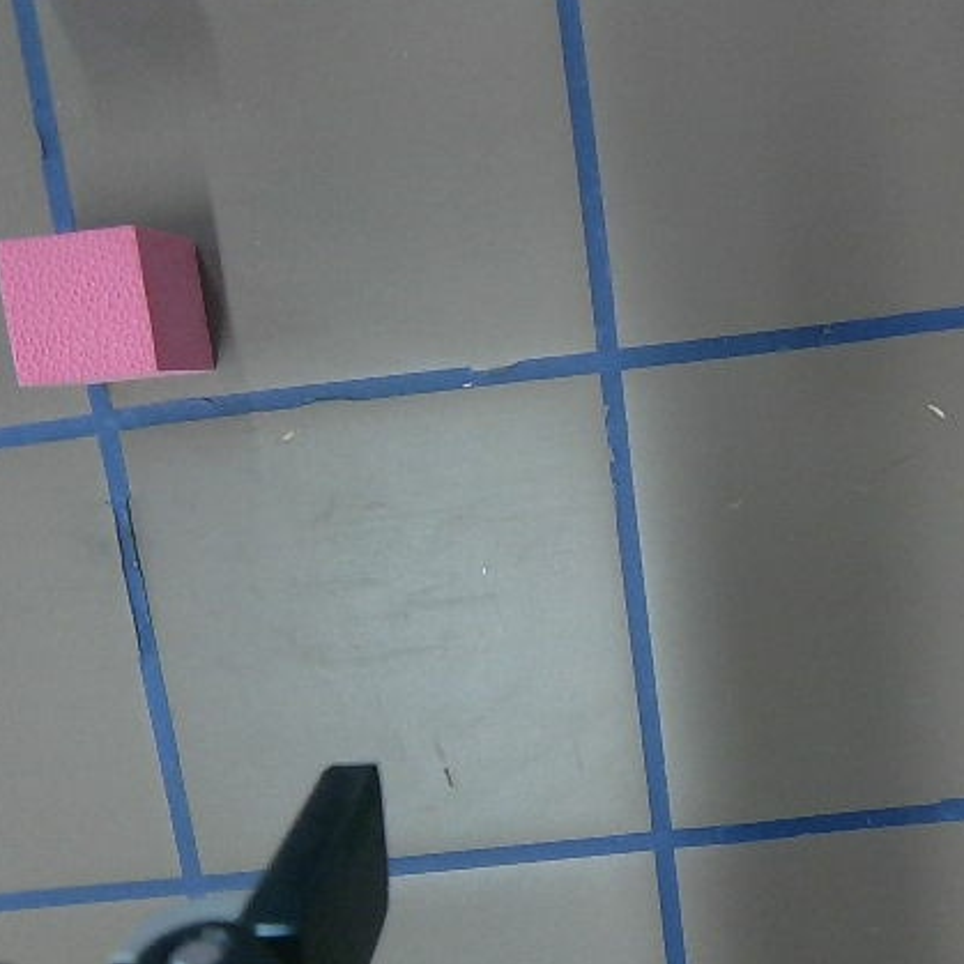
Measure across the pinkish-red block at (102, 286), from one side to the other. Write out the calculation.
True size ≈ 6.3 cm
Edge pixels: (95, 228), (114, 384)
Apparent size = √((114 - 95)² + (384 - 228)²) = 157 px
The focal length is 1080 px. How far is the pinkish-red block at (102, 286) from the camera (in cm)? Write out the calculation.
Depth = focal length × true size / apparent size = 1080 × 6.3 / 157 = 43.3 cm
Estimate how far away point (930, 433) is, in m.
0.500
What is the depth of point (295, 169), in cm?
48.6
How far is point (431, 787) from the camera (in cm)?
53.9
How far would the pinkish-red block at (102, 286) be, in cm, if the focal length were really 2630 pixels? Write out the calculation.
Depth = focal length × true size / apparent size = 2630 × 6.3 / 157 = 105.5 cm
